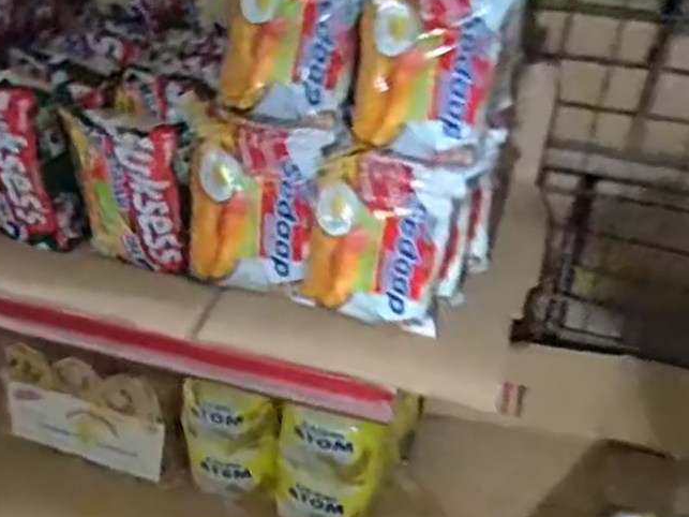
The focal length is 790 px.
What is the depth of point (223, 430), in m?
0.81
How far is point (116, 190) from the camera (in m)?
0.57
